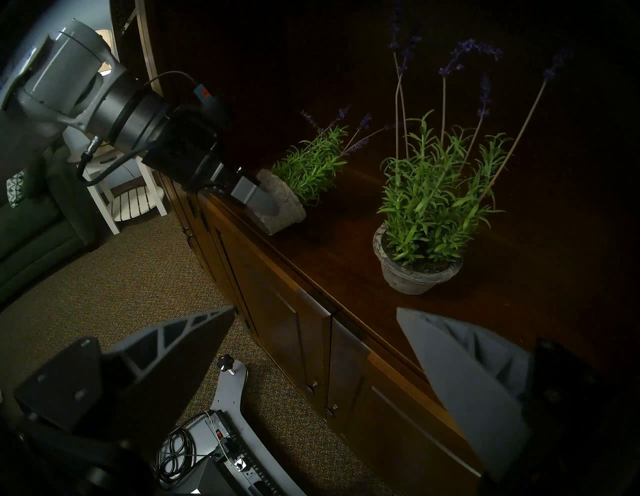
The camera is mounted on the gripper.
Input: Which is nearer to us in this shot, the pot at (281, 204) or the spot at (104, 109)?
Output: Should be the spot at (104, 109).
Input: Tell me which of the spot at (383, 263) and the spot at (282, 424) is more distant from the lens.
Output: The spot at (282, 424), it's more distant.
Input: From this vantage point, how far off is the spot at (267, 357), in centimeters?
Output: Close to 99.5 centimeters.
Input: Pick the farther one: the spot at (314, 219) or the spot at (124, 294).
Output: It's the spot at (124, 294).
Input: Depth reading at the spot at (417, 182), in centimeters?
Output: About 21.4 centimeters from the camera.
